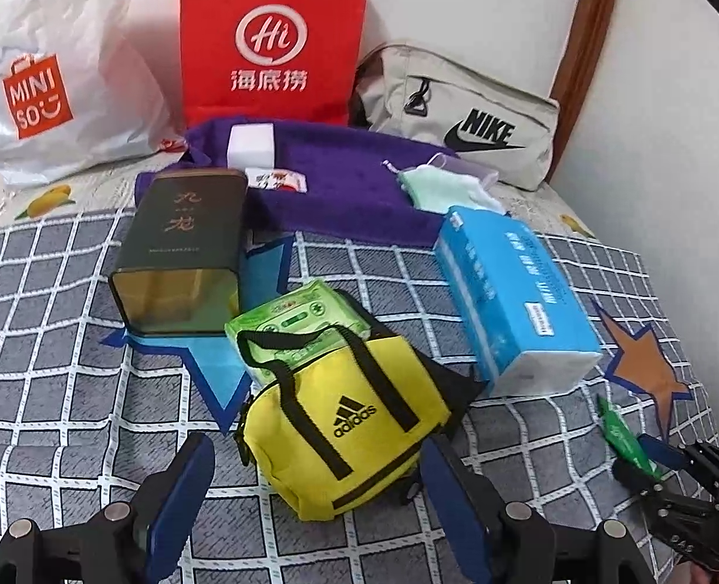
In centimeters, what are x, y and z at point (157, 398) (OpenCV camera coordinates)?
(-11.8, 6.0, 18.0)

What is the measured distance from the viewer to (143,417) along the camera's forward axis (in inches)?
6.65

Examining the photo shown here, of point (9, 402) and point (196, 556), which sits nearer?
point (196, 556)

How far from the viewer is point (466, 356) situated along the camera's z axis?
258 mm

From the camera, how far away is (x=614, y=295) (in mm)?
386

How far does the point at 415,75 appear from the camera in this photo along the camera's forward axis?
449mm

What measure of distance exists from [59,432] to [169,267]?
12.0 cm

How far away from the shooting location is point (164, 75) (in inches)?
15.61

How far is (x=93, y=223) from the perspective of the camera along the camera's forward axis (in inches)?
10.05

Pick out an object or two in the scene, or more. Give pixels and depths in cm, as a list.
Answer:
- dark tin [183, 254]: 18.4 cm
- light-green wet-wipe pack [294, 319]: 20.9 cm
- blue tissue pack [511, 296]: 23.0 cm

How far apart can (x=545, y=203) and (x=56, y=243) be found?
2.163ft

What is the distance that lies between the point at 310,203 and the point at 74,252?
0.688ft

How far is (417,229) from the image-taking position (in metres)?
0.323

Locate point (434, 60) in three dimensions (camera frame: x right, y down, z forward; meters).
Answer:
(0.117, -0.340, 0.440)

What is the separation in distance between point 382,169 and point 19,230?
16.45 inches

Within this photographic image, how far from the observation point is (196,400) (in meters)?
0.185

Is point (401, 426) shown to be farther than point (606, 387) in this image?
No

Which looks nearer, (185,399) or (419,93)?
(185,399)
